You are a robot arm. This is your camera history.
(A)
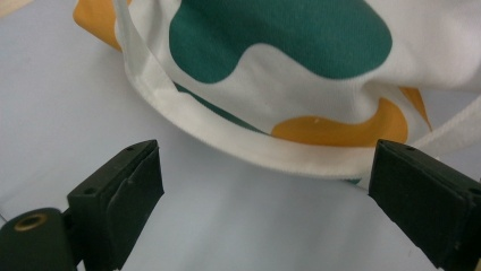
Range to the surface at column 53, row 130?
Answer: 8.7 inches
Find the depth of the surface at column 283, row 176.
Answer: 9.2 inches
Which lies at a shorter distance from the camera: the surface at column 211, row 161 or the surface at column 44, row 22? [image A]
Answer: The surface at column 211, row 161
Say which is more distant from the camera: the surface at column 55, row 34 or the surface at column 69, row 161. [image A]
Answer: The surface at column 55, row 34
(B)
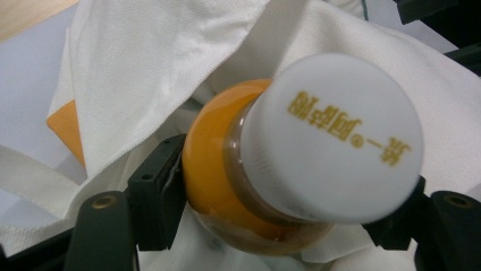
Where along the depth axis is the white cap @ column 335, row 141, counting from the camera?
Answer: 1.7 inches
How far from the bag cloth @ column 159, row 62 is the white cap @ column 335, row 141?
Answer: 3.8 inches
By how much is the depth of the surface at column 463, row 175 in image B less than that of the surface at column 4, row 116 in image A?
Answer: 4.2 inches
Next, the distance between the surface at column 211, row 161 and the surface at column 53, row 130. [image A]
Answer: 5.7 inches
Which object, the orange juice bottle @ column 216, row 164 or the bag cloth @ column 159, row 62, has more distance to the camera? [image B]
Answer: The bag cloth
